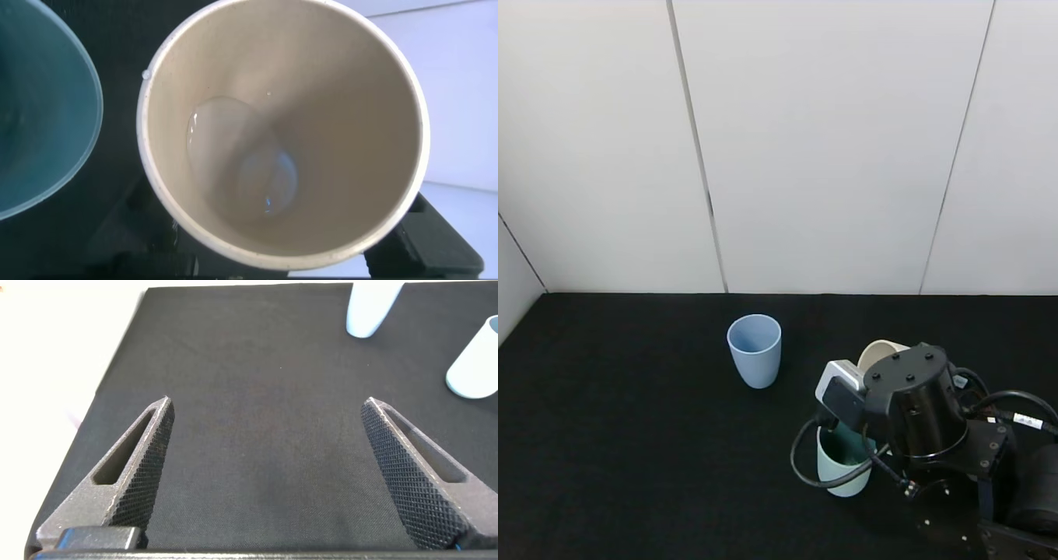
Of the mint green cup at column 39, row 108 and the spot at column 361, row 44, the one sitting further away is the mint green cup at column 39, row 108.
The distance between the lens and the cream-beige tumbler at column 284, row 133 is 5.2 inches.
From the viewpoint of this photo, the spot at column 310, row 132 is 4.7 inches away.
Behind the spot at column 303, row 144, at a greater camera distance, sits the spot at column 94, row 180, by 3.0 inches.
